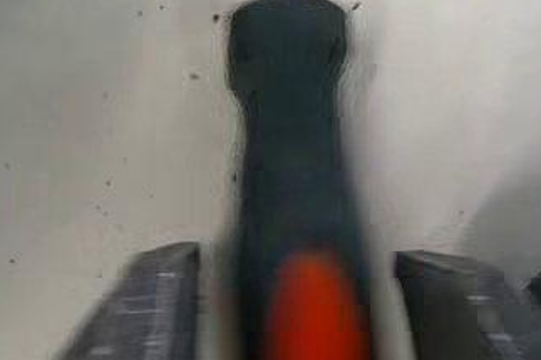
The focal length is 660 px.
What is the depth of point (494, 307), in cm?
7.8
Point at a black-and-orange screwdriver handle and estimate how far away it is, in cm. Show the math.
Position in the image: (302, 280)
Endpoints: (236, 234), (360, 228)
Apparent size = sqrt((360 - 236)^2 + (234 - 228)^2) = 124 px
Physical size: about 1.9 cm
Distance from the camera = focal length * physical size / apparent size = 660 * 1.9 / 124 = 10.1 cm
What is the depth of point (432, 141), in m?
0.12
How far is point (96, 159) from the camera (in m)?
0.12
